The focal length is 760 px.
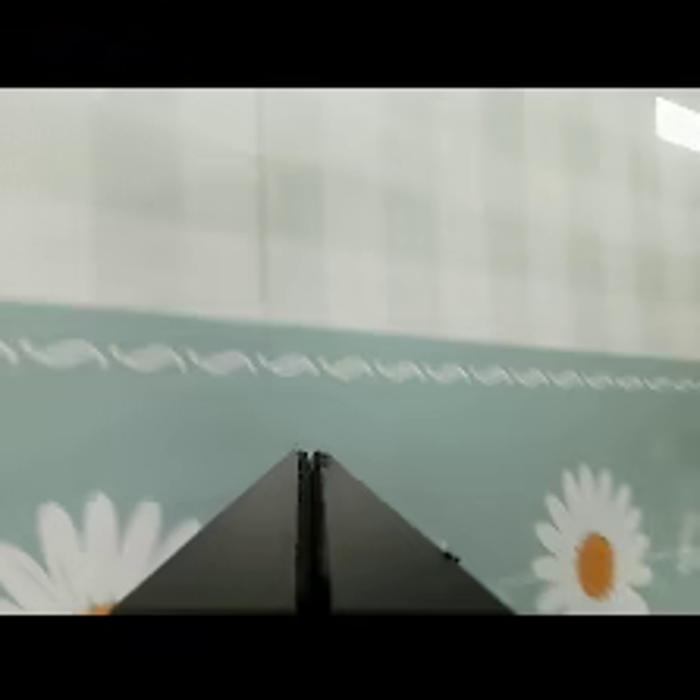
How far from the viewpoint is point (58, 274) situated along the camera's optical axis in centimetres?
28.7

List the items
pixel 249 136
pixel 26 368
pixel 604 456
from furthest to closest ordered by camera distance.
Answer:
pixel 604 456
pixel 249 136
pixel 26 368

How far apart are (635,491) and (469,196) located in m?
0.223

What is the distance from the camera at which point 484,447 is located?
1.368 feet

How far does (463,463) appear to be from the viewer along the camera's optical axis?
405 millimetres

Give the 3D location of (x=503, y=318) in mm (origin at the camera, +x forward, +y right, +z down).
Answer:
(440, 89, -18)

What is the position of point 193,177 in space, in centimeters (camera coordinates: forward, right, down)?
(32.7, -6.8, -7.5)

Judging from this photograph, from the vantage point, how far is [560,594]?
0.436m

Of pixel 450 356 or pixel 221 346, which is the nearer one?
pixel 221 346

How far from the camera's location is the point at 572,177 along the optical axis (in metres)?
0.495

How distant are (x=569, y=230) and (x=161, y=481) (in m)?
0.313

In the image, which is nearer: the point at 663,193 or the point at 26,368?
the point at 26,368

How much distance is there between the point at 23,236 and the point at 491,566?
284 millimetres

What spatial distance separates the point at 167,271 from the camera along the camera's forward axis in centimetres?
31.5

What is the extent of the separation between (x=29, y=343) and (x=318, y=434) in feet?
0.443

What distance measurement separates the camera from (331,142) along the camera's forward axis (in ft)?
1.232

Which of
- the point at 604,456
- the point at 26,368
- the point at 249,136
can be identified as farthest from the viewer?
the point at 604,456

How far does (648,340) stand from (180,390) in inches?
13.79

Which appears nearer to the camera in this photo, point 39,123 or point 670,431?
point 39,123

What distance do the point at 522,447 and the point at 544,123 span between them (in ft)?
0.674

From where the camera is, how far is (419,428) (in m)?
0.390

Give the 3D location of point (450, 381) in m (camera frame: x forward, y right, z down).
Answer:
(0.408, 0.054, 0.017)

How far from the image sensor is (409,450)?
0.384 metres
